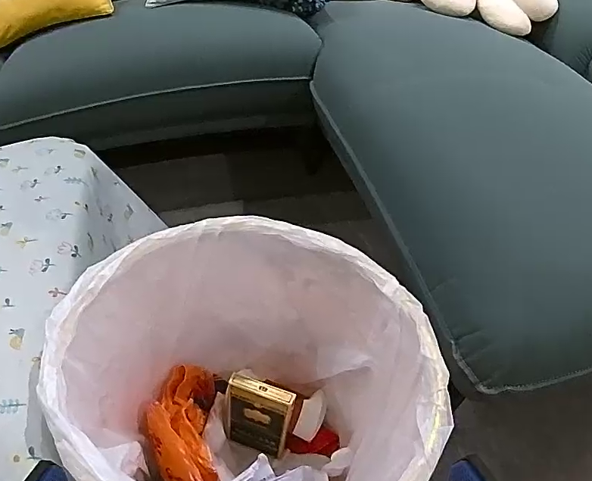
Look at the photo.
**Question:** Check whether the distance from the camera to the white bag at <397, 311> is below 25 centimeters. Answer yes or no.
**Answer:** No.

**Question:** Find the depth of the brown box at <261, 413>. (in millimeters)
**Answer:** Its depth is about 377 millimeters.

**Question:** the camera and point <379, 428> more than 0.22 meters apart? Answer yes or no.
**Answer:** Yes.

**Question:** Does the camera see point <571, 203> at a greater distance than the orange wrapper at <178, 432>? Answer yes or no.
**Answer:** Yes.

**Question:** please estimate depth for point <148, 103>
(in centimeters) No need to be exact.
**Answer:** It's 90 centimeters away.

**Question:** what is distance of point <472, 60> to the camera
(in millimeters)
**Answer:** 866 millimeters, roughly.

